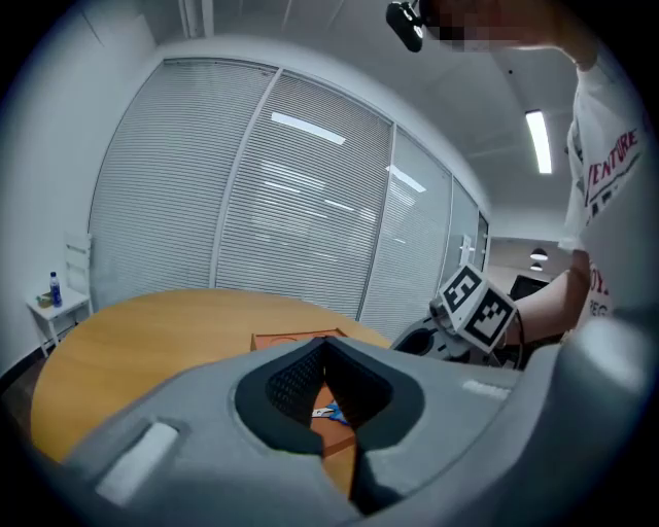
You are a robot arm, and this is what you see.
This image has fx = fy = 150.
### what depth is the point at <250, 284> at
(Unit: inches) Digits only.
35.8

### Compute the depth of the point at <384, 313> in camera coordinates. (Unit: inches) Digits only.
53.7

### How far would I have to move to get from the point at <419, 234> to the point at <369, 187> in a straight line in inches? Digits only.
28.7

### Which is closer: the point at <425, 151>, the point at <284, 179>?
point at <284, 179>

### Find out if the point at <243, 275> is farther than 60 inches from the camera
no

